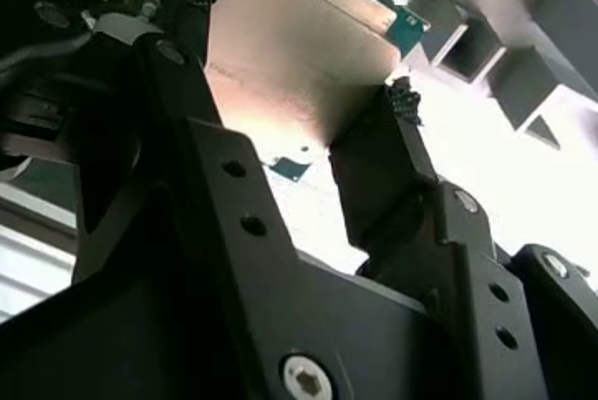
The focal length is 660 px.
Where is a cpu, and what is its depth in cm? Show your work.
Location: (297, 62)
Endpoints: (213, 3), (366, 102)
Apparent size = √((366 - 213)² + (102 - 3)²) = 182 px
Actual size ≈ 4.2 cm
Depth = focal length · actual size / apparent size = 660 · 4.2 / 182 = 15.2 cm
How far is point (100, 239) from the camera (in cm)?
9.8
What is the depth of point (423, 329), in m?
0.09
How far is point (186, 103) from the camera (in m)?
0.10
